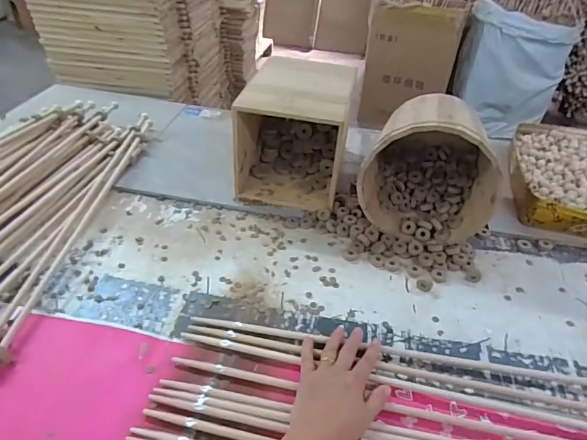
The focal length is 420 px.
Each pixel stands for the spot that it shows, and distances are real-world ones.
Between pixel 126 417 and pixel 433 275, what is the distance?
501 millimetres

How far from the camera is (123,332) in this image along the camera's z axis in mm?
601

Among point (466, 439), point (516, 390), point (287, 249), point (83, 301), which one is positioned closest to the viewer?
point (466, 439)

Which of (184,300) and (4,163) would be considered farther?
(4,163)

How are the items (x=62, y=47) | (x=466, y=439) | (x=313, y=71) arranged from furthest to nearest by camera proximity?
1. (x=62, y=47)
2. (x=313, y=71)
3. (x=466, y=439)

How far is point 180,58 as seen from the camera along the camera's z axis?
51.72 inches

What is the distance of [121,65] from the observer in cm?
121.2

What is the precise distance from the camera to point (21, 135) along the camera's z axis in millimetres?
850

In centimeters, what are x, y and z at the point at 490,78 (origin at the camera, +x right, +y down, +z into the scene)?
(99.4, -71.2, 213.4)

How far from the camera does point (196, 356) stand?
57.6 centimetres

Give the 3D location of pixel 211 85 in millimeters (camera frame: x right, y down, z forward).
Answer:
(-299, -492, 1552)

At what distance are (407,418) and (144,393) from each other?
0.332 meters

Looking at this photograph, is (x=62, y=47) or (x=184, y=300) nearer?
(x=184, y=300)

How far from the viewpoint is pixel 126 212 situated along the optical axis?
80.3 cm

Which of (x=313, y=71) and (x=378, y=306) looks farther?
(x=313, y=71)

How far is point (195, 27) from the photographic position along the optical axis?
1.346m

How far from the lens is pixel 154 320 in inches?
24.57

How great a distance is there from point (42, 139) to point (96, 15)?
48.6 cm

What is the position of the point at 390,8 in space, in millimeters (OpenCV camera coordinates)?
(465, -1011, 2023)

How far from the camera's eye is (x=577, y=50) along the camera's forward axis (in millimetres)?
2034

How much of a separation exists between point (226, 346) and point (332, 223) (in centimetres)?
31.5

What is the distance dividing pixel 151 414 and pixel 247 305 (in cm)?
20.2

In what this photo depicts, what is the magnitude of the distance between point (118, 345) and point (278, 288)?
24.7 cm
